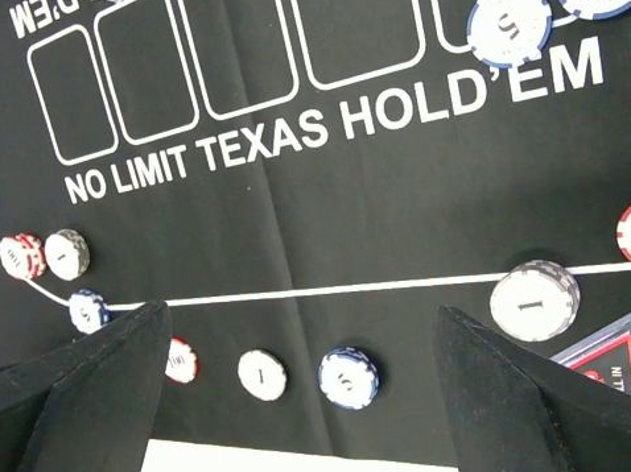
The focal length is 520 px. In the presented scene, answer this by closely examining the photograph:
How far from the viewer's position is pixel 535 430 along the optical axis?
82mm

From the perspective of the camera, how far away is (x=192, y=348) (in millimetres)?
414

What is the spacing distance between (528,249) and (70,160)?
0.347m

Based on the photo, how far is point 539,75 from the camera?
0.260 m

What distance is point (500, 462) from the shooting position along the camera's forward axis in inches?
3.78

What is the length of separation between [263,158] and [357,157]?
0.065m

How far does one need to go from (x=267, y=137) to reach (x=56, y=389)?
268 mm

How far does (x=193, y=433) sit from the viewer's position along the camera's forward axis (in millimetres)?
441

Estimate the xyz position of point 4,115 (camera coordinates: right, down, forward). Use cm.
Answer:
(-26.3, -10.2, 43.6)

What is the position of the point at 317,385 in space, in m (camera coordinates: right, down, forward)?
(0.001, 0.107, 0.370)

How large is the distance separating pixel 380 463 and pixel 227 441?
134mm

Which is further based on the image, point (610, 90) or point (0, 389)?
point (610, 90)

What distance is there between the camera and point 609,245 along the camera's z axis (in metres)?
0.266

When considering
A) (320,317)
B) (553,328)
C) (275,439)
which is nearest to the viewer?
(553,328)

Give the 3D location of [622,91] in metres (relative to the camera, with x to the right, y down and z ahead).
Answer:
(0.146, -0.069, 0.247)

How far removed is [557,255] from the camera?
278 mm

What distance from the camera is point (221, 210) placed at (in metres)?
0.365

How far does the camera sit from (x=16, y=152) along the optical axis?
44.2cm

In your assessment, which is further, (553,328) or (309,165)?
(309,165)

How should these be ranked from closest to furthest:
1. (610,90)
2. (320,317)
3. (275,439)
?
(610,90) → (320,317) → (275,439)

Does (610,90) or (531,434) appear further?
(610,90)

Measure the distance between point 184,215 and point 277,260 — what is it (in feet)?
0.266

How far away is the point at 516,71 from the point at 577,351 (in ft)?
0.501
